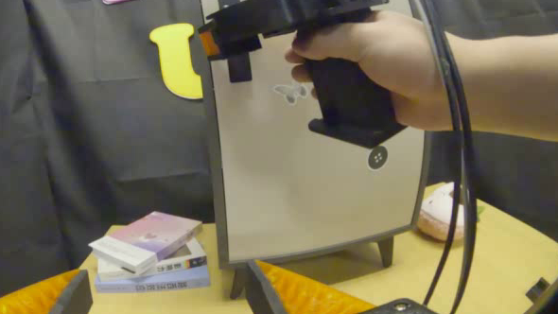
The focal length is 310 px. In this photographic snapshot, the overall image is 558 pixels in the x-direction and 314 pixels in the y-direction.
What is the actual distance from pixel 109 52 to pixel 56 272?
37.34 inches

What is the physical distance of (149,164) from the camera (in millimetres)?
920

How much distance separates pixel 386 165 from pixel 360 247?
0.32 metres

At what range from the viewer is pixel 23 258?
2.250ft

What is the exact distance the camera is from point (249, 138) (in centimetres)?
43.0

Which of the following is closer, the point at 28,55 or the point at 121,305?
the point at 121,305

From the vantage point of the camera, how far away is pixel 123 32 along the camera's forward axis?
0.85 m

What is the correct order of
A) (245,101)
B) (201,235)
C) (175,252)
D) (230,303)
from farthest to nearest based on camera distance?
1. (201,235)
2. (175,252)
3. (230,303)
4. (245,101)

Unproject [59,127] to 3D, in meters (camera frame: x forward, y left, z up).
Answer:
(0.820, 0.734, 0.098)

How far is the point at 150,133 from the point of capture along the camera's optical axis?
2.973 ft

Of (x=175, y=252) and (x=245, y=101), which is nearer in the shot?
(x=245, y=101)

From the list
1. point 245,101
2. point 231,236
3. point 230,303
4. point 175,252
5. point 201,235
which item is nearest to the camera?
point 245,101

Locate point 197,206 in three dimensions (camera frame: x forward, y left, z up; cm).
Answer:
(98.0, 26.4, -19.3)

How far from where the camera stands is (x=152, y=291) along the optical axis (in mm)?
578

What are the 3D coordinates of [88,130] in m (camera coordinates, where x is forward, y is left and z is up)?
(0.850, 0.622, 0.086)

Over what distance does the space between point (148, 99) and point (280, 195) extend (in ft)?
2.16

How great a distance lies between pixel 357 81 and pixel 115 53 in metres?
0.95

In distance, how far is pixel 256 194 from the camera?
1.522 ft

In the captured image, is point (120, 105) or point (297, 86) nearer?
point (297, 86)

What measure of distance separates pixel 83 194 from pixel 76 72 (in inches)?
19.74

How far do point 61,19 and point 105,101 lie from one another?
16.23 inches

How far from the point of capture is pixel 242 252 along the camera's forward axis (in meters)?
0.50

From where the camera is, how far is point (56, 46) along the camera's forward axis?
76.1 centimetres
